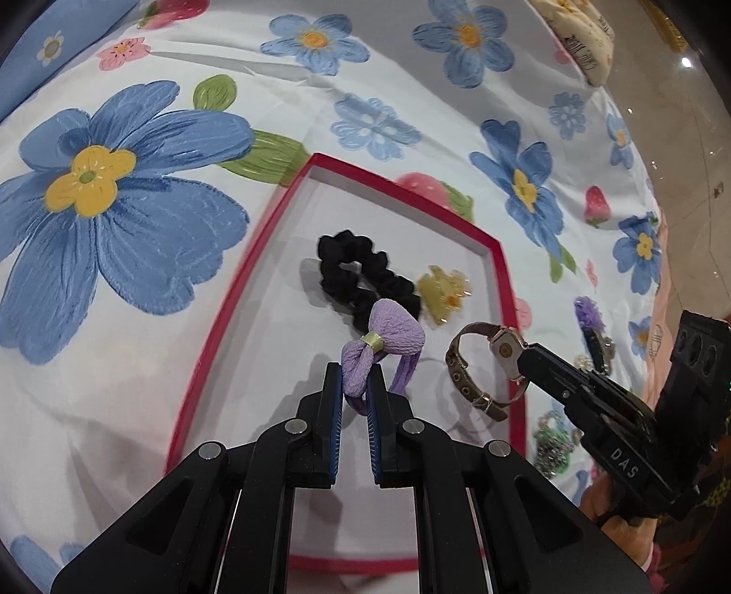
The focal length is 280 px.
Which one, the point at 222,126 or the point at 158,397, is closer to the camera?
the point at 158,397

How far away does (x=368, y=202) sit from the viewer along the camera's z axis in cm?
24.6

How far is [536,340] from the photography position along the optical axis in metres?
0.269

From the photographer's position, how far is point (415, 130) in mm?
312

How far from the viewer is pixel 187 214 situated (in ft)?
0.522

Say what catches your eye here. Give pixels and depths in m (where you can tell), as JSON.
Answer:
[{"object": "black scrunchie", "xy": [361, 274], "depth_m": 0.200}, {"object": "shallow red-rimmed box", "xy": [293, 192], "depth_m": 0.207}, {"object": "purple hair clip", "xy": [590, 320], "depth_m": 0.354}, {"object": "purple bow hair tie", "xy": [389, 341]}, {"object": "rose-gold wristwatch", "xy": [475, 366], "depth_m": 0.212}]

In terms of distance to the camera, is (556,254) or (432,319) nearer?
(432,319)

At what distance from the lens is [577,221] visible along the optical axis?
19.21 inches

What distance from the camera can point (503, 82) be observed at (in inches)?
12.14

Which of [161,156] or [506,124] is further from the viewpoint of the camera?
[506,124]

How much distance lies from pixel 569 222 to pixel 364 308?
1.950ft

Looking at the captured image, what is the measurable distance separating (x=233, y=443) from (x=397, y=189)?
0.789 feet

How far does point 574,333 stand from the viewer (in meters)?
0.331

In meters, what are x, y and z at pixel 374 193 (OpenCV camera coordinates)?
(0.021, -0.099, 0.250)

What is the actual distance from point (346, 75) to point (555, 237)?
0.462 meters

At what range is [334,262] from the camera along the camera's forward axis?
0.578 feet

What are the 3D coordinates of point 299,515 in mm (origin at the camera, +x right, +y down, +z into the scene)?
(-28, 115, 117)

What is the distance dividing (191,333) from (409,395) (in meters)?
0.140
